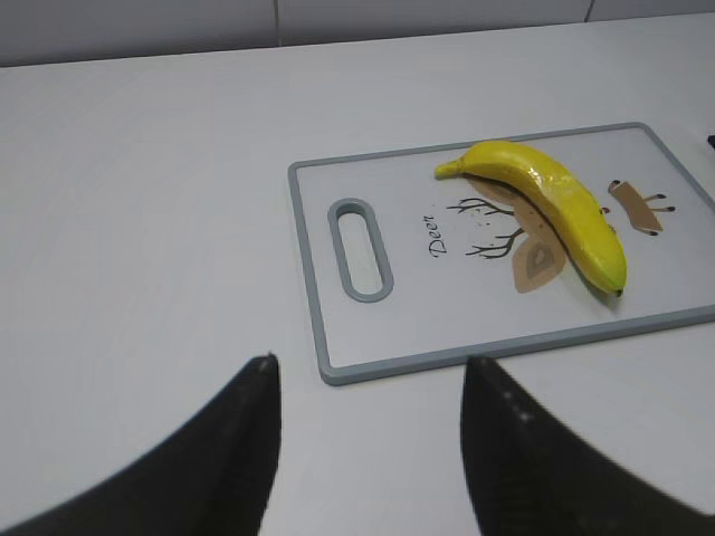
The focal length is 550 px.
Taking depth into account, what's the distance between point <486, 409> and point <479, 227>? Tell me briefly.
About 38.1 centimeters.
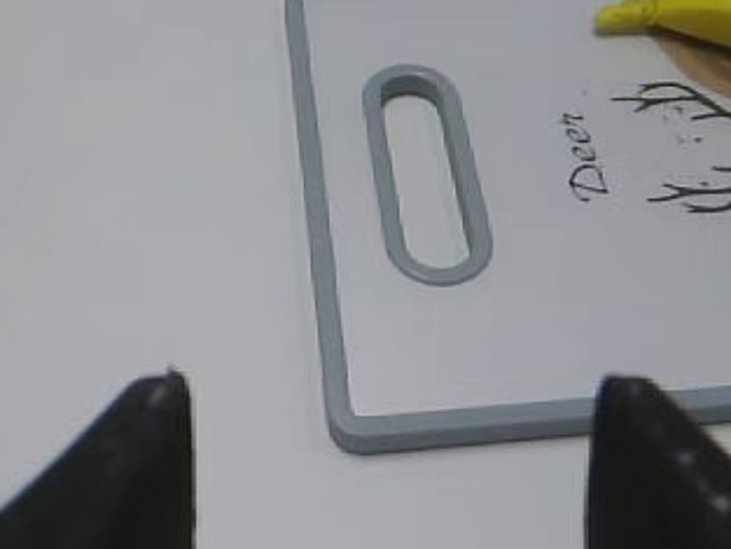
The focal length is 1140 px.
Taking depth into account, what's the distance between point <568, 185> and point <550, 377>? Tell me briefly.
About 8.7 centimeters.
